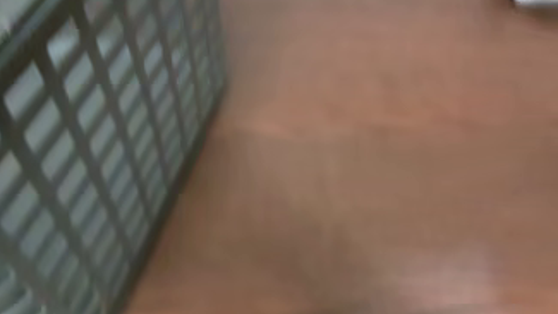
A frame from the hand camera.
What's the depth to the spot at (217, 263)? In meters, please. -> The spot at (217, 263) sits about 0.458 m away.
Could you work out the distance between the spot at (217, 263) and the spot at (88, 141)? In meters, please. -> Estimated: 0.177 m.
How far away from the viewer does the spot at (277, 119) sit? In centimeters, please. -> It's roughly 55.8 cm from the lens.
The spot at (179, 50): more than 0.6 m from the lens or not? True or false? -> False
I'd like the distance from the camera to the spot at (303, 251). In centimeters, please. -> 45.7 cm or so.
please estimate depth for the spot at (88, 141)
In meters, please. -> Close to 0.322 m.
